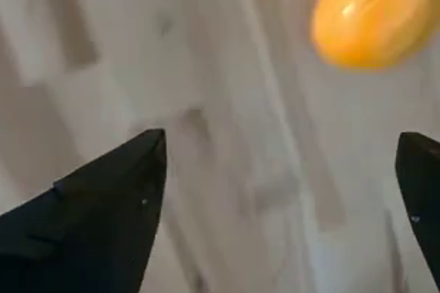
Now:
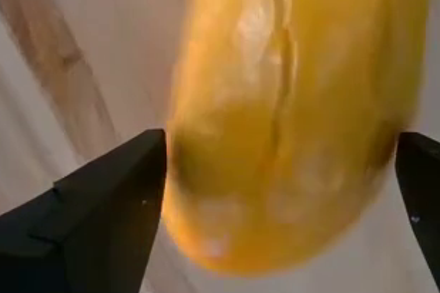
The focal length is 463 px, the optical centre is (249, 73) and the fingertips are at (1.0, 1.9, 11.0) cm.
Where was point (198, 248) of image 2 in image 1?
[330, 43]
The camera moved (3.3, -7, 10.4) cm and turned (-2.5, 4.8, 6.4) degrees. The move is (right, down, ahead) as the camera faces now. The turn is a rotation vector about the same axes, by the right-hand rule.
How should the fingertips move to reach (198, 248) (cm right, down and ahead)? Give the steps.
In image 1: (330, 43)
Lens distortion: small
Without the rotation = (330, 43) rotated by (2.5, -4.8, -6.4) degrees = (286, 16)
Parallax in y = 16 - 248 = -232 px
Pixels from centre = 16 - 73 = -57 px
Depth = (focal length × move down - pixels from centre × move ahead) / parallax = (463 × (-7) - (-57) × 10.4) / (-232) = (-3241 - (-592.8)) / (-232) = -2648.2 / (-232) = 11.4 cm
Right of the camera = (x - centre x) × depth / focal length = (198 - 249) × 11.4 / 463 = -1.3 cm
Down from the camera = (y - centre y) × depth / focal length = (248 - 73) × 11.4 / 463 = 4.3 cm
Offset = (right, down, depth) - fingertips = (-1.3, 4.3, 11.4) - (1.0, 1.9, 11.0) = (-2.3, 2.4, 0.4) cm
Between the fingers? no
